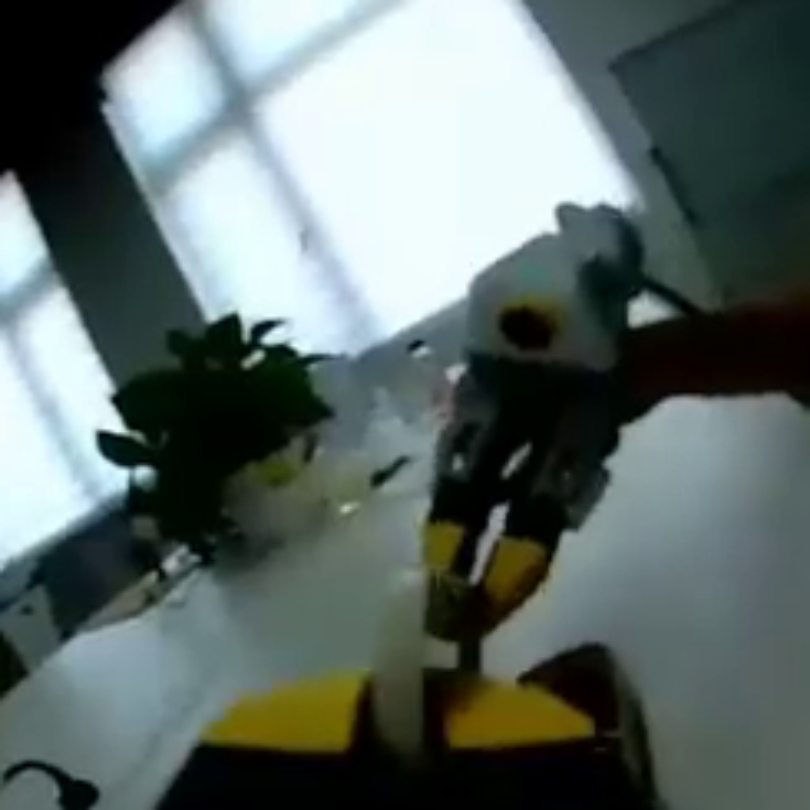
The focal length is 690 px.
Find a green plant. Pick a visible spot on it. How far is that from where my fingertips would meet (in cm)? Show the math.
Where the fingertips would meet: at (390, 636), depth: about 12.4 cm
Green plant: at (209, 411), depth: about 103.6 cm
Ahead = object depth - fingertip depth = 103.6 - 12.4 = 91.2 cm
Right of the fingertips: about -29.5 cm
Down from the fingertips: about 1.5 cm
Distance = sqrt(ahead^2 + right^2 + down^2) = sqrt(91.2^2 + (-29.5)^2 + 1.5^2) = 95.9 cm
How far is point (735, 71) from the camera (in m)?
2.02
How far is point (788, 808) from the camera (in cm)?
16.7
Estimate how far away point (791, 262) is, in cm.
210.3
